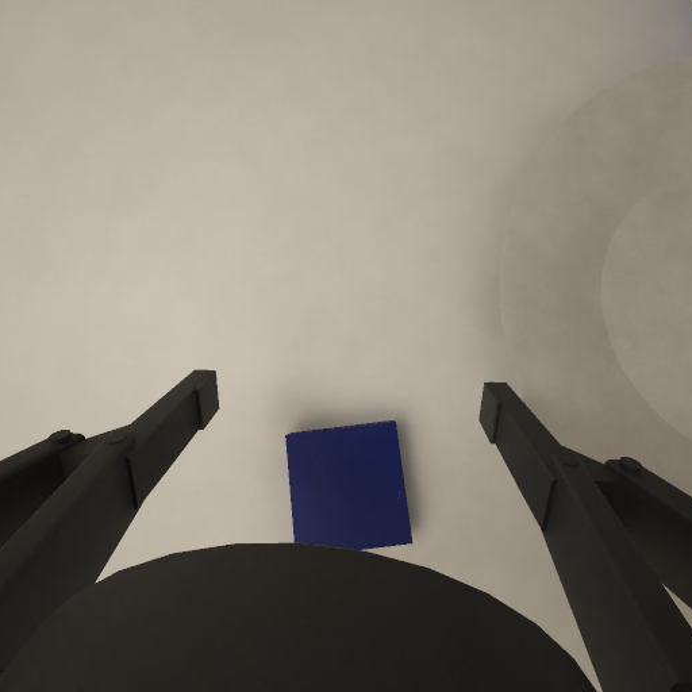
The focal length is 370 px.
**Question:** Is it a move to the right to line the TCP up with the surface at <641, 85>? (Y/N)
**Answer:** Y

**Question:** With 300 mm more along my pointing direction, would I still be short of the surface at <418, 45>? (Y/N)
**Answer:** N

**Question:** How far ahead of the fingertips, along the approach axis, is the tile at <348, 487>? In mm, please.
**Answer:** Approximately 6 mm.

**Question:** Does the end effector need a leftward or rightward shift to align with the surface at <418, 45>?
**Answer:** right

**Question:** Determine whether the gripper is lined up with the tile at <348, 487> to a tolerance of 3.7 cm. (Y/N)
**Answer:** N

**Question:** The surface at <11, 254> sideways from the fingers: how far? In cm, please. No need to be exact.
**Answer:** About 19 cm to the left, I think.

